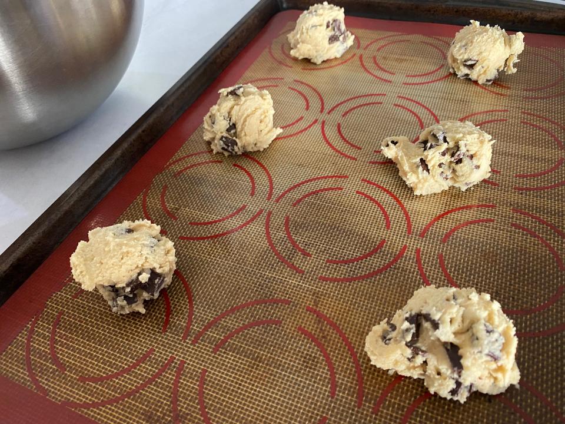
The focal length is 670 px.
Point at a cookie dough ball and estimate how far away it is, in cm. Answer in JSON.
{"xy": [448, 343], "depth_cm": 24.6}
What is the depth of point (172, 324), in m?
0.278
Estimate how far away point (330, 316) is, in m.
0.276
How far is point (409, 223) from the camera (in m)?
0.304
